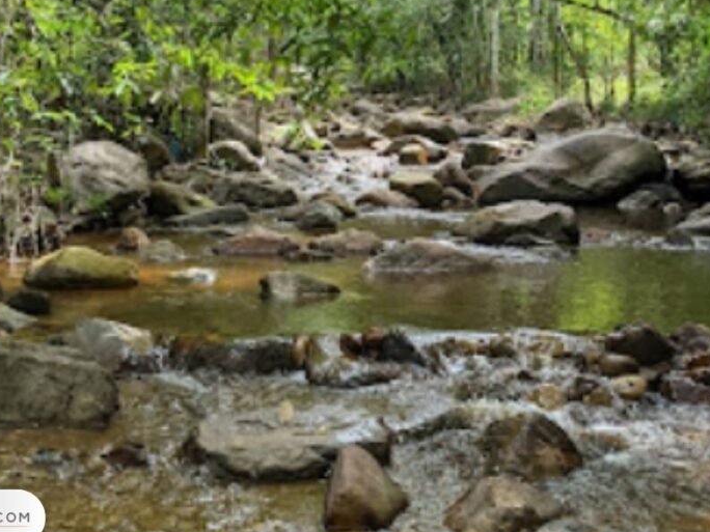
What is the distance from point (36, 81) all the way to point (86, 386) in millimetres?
1800

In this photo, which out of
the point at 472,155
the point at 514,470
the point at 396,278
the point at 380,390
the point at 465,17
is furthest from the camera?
the point at 465,17

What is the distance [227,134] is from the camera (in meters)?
18.4

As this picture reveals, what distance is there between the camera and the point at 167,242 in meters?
10.9

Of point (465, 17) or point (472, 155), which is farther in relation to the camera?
point (465, 17)

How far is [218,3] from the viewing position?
3769mm

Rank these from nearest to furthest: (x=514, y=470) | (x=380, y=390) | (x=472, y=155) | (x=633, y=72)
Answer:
(x=514, y=470) → (x=380, y=390) → (x=472, y=155) → (x=633, y=72)

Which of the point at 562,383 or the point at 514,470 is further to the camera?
the point at 562,383

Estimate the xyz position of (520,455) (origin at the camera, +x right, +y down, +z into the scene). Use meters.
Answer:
(0.80, 0.92, 4.73)

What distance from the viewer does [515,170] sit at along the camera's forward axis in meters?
14.6

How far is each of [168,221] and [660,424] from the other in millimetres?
8645

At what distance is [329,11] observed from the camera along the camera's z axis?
3289 millimetres

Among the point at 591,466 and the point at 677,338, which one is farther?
the point at 677,338

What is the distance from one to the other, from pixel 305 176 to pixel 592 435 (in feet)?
43.6

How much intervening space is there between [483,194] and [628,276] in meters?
5.25

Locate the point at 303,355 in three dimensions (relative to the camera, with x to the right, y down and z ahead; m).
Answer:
(-0.34, 0.59, 6.53)

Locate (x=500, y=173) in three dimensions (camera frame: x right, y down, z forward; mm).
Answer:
(2203, -1396, 14724)

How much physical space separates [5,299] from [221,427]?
389 cm

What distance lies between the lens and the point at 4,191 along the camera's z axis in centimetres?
962

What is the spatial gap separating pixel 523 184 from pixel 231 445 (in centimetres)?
1030

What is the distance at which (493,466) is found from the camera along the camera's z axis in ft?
15.6

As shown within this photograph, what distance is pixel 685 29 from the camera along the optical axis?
6431 mm

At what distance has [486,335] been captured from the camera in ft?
23.2
